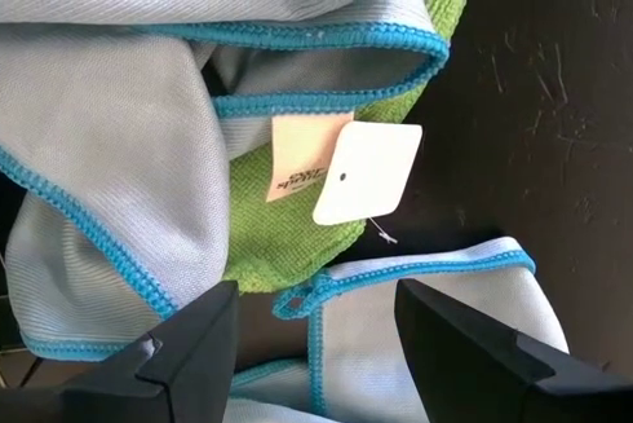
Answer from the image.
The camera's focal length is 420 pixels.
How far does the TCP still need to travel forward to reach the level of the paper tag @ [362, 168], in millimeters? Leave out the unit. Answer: 42
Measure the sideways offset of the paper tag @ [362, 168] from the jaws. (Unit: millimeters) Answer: right by 14
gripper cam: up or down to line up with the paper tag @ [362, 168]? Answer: up
